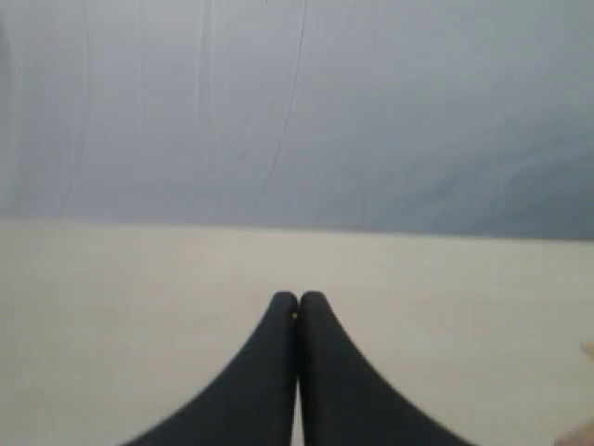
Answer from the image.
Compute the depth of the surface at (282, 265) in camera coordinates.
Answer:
around 24.3 in
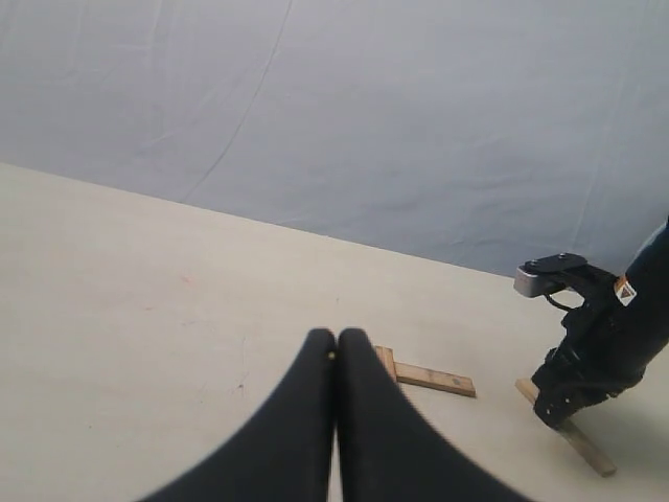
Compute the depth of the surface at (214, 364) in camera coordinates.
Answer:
around 16.8 in
